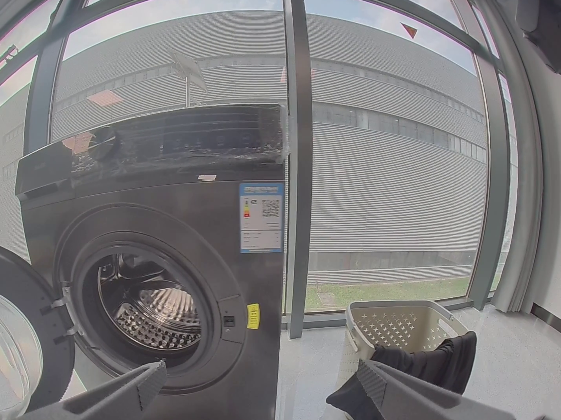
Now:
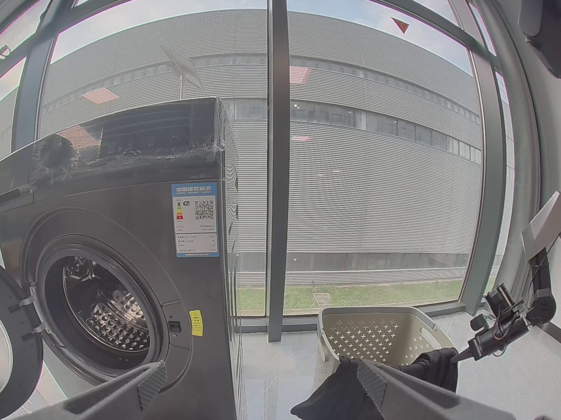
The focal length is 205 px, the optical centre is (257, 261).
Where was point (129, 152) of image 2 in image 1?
[196, 149]
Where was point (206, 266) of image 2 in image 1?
[268, 262]
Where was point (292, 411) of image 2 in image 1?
[328, 401]
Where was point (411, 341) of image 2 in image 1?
[429, 332]
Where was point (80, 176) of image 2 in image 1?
[137, 170]
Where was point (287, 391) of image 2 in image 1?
[310, 386]
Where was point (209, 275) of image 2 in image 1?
[270, 270]
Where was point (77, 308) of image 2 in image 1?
[110, 308]
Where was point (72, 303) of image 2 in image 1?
[106, 304]
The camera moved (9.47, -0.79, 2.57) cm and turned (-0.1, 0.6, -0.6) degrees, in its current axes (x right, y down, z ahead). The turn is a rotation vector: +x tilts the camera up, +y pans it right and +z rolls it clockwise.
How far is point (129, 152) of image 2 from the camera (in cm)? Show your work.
Same point in image 1: (196, 149)
Lens distortion: too large to triangulate
Depth ≈ 24.6 cm
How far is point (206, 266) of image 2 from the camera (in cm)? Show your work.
Same point in image 1: (268, 262)
Lens distortion: small
With the camera's turn undone = (268, 262) rotated by (0.1, -0.6, 0.6) degrees = (266, 262)
Shift in x = 266 - 206 = 60 px
Pixels from centre = 266 - 257 = 9 px
Depth = (focal length · move right - pixels from centre · move ahead) / shift = (205 · 9.47 - 9 · 2.57) / 60 = (1941.35 - 23.13) / 60 = 1918.22 / 60 = 32.0 cm
